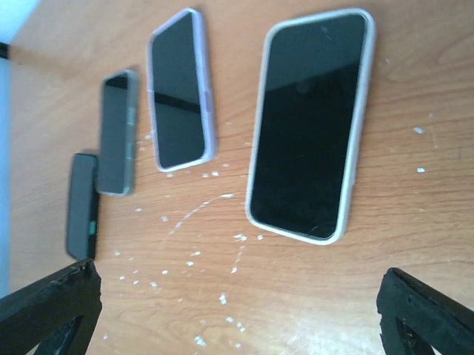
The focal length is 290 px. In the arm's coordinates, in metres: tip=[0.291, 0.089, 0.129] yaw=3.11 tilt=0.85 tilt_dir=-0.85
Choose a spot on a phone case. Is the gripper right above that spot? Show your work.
Phone case: pixel (369, 41)
Going straight down, the gripper lands at: (353, 239)
Gap right in the picture ~ 0.020 m
Gap up in the picture ~ 0.122 m
Picture right, in the arm's axes = (cos(yaw), sin(yaw)) = (cos(3.11), sin(3.11)) = (-1.000, 0.032)
Picture up, in the arm's axes = (-sin(yaw), cos(yaw)) = (-0.032, -1.000)
Move = gap right * picture right + gap up * picture up = 0.020 * (-1.000, 0.032) + 0.122 * (-0.032, -1.000) = (-0.024, -0.121) m
Goal = tip + move = (0.291, 0.089) + (-0.024, -0.121) = (0.267, -0.032) m
Distance to move = sqrt((-0.024)**2 + (-0.121)**2) = 0.123 m
Lined up (within 0.02 m)? 0.123 >= 0.02, so no
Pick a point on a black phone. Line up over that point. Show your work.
Black phone: pixel (83, 201)
Going straight down, the gripper lands at: (353, 239)
Gap right in the picture ~ -0.352 m
Gap up in the picture ~ 0.027 m
Picture right, in the arm's axes = (cos(yaw), sin(yaw)) = (cos(3.11), sin(3.11)) = (-1.000, 0.032)
Picture up, in the arm's axes = (-sin(yaw), cos(yaw)) = (-0.032, -1.000)
Move = gap right * picture right + gap up * picture up = -0.352 * (-1.000, 0.032) + 0.027 * (-0.032, -1.000) = (0.351, -0.038) m
Goal = tip + move = (0.291, 0.089) + (0.351, -0.038) = (0.642, 0.051) m
Distance to move = sqrt(0.351**2 + (-0.038)**2) = 0.353 m
Lined up before moving (within 0.02 m)? 0.353 >= 0.02, so no
